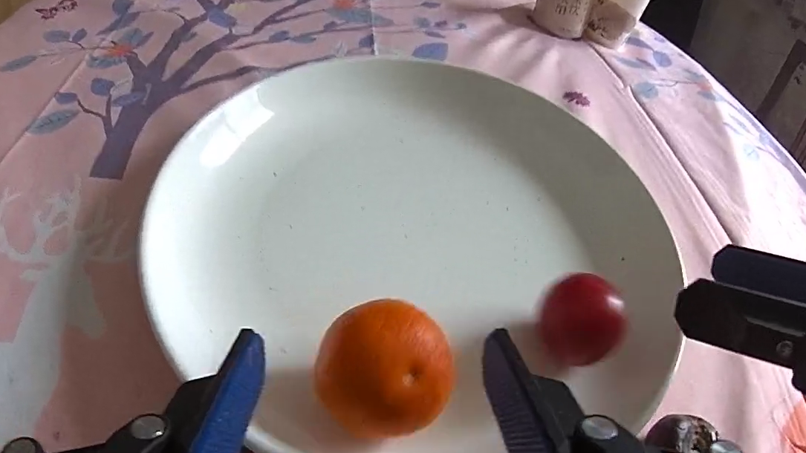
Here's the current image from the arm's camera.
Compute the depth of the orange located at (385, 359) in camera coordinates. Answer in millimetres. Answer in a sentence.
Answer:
The estimated depth of the orange located at (385, 359) from the camera is 134 millimetres.
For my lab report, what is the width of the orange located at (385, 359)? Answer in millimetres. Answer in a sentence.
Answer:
The real width of the orange located at (385, 359) is roughly 45 millimetres.
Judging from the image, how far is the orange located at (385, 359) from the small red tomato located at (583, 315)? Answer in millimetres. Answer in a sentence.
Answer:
Measured point to point, the orange located at (385, 359) and the small red tomato located at (583, 315) are 86 millimetres apart.
